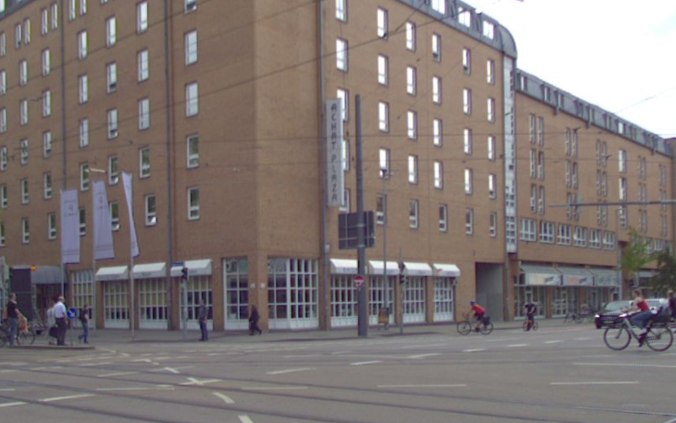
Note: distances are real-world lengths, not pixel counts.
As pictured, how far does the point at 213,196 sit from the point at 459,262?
70.7ft

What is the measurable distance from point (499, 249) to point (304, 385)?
51169 millimetres

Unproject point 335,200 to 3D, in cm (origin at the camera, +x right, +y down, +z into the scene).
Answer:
(-16, -56, 4617)

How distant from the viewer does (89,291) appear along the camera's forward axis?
5246 cm

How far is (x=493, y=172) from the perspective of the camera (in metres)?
64.9

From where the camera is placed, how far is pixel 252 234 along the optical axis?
41.9 metres

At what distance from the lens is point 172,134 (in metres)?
46.8

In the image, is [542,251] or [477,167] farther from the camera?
[542,251]

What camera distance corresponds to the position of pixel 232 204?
141 feet

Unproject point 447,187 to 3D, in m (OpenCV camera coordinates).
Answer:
(7.27, -1.52, 58.58)

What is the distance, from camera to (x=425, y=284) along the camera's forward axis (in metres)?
55.4

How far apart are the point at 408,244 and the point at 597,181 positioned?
120ft

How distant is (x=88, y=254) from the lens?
5212cm

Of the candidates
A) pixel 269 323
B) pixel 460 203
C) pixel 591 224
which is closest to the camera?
pixel 269 323

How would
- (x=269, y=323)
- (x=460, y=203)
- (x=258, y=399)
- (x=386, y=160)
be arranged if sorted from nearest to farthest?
(x=258, y=399) → (x=269, y=323) → (x=386, y=160) → (x=460, y=203)

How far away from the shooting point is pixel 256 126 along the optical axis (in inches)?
1669

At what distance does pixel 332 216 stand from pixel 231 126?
304 inches

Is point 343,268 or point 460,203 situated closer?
point 343,268

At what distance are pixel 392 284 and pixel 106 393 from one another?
3917 cm

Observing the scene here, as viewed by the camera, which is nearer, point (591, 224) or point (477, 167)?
point (477, 167)

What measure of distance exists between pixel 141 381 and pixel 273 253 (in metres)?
26.6

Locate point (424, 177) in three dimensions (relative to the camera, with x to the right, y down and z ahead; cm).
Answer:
(551, -208, 5604)

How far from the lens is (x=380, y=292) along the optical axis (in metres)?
51.1
